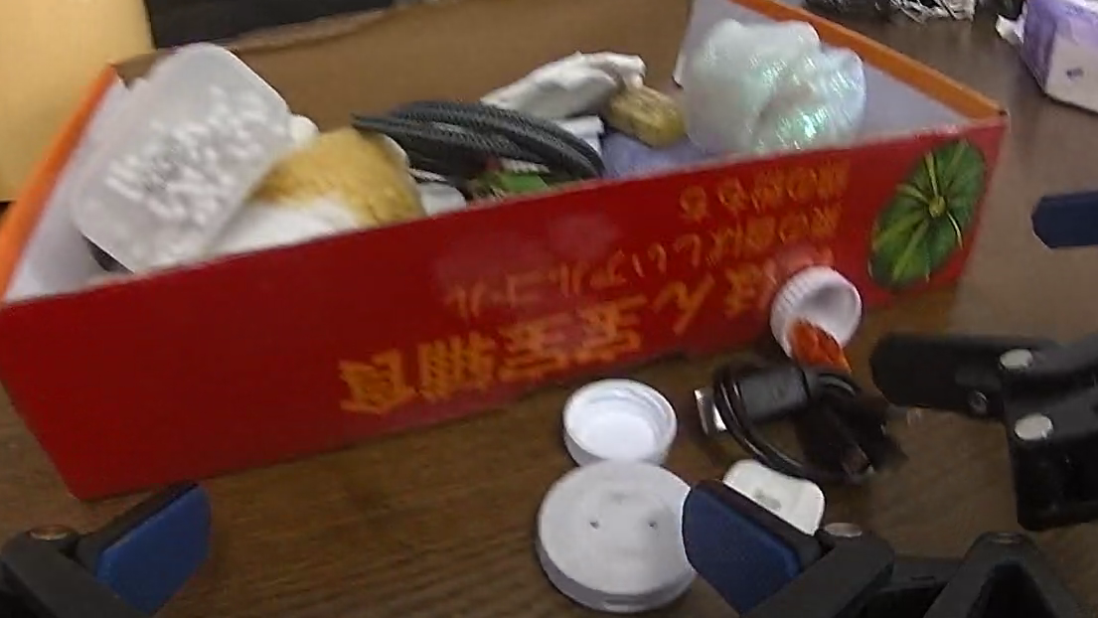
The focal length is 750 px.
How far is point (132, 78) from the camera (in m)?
0.336
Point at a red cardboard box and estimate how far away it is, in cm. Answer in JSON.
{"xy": [216, 356], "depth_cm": 17.4}
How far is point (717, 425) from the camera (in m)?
0.188
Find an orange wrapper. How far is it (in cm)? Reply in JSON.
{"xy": [820, 348], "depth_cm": 20.2}
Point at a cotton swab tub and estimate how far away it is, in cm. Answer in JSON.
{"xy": [186, 157], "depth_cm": 19.0}
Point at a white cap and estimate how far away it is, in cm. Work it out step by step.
Position in the image: (620, 420)
Endpoints: (561, 422), (677, 421)
Size in pixels = √((677 - 561)² + (422 - 421)²) = 116 px
Real size ≈ 3.2 cm
Depth = focal length × real size / size in pixels = 750 × 3.2 / 116 = 20.7 cm
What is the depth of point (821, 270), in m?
0.209
